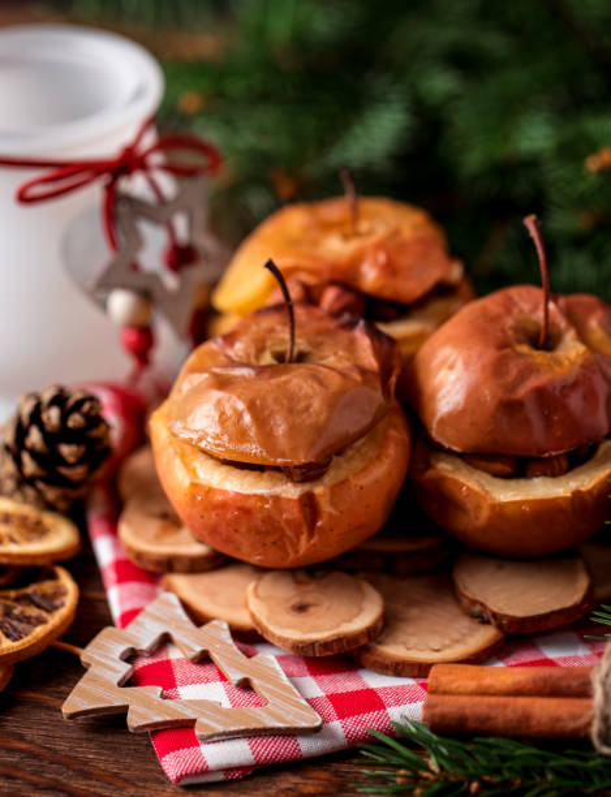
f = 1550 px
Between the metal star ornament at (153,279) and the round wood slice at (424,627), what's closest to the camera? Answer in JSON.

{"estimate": "round wood slice"}

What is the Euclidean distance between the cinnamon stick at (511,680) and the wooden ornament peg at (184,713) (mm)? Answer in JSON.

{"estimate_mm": 86}

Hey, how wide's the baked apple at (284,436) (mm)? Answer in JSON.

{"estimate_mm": 69}

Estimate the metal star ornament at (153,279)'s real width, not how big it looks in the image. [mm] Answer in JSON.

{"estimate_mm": 43}

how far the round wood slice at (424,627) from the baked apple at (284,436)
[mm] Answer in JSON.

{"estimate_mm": 68}

